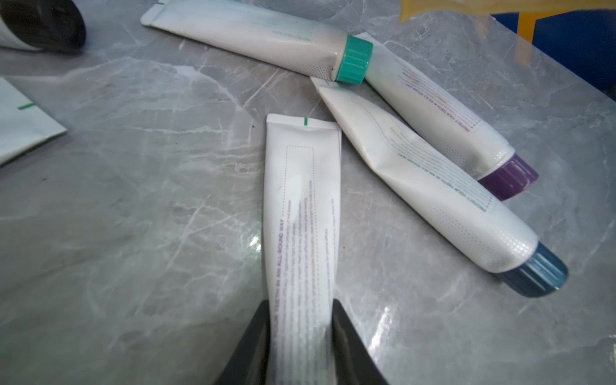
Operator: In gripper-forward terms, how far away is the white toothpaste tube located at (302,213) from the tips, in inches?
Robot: The white toothpaste tube located at (302,213) is 1.1 inches ahead.
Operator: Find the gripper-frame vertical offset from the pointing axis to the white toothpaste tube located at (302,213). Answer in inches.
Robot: The gripper's vertical error to the white toothpaste tube located at (302,213), expressed in its own frame, is 1.1 inches up.
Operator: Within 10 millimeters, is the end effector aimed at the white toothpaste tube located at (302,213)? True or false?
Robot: False.
